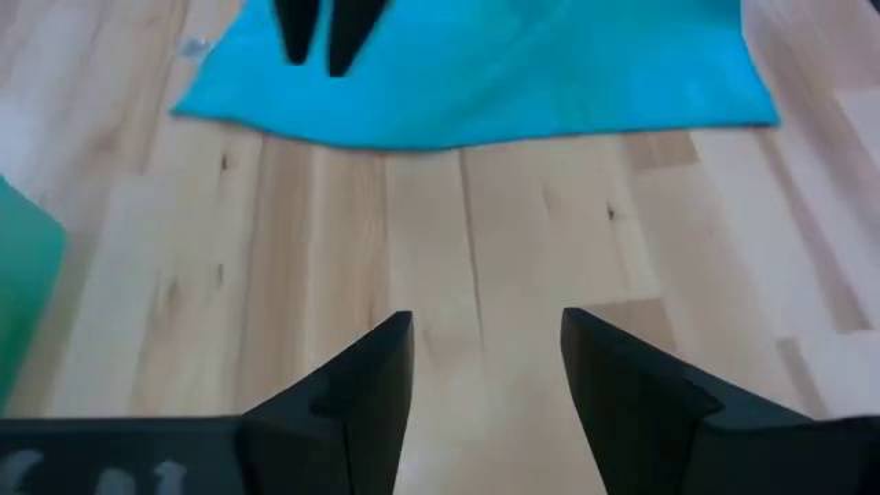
Prompt: Left or right of the claw is the green towel at 32,234?
Response: The answer is left.

Prompt: After going 0.3 meters forward, am I still short of the green towel at 32,234? True or false?
Response: False

Prompt: Vertically, in the tool's frame, how far is it from the tool tip's line to the blue towel at 477,70? I need it in meters.
Response: Approximately 0.068 meters up.

Prompt: Going 0.4 meters along the direction the fingers point: short of the blue towel at 477,70 still? True or false?
Response: False

